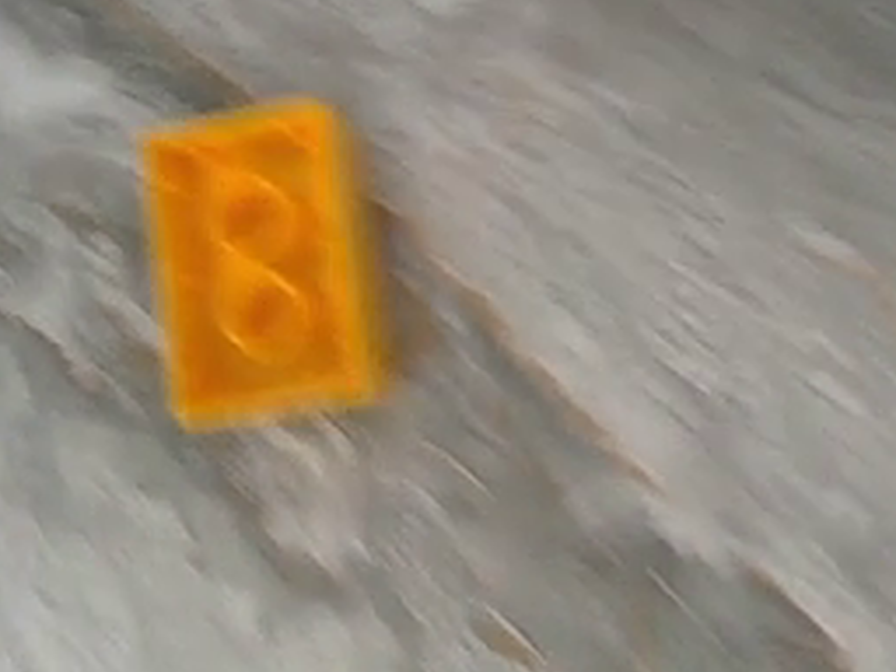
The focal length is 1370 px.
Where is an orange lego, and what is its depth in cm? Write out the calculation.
Position in the image: (267, 271)
Edge pixels: (245, 111), (282, 410)
Span in pixels = √((282 − 245)² + (410 − 111)²) = 301 px
Real span ≈ 4.9 cm
Depth = focal length × real span ÷ span in pixels = 1370 × 4.9 ÷ 301 = 22.3 cm
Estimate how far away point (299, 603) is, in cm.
23.5
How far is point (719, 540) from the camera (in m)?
0.23
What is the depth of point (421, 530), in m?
0.23
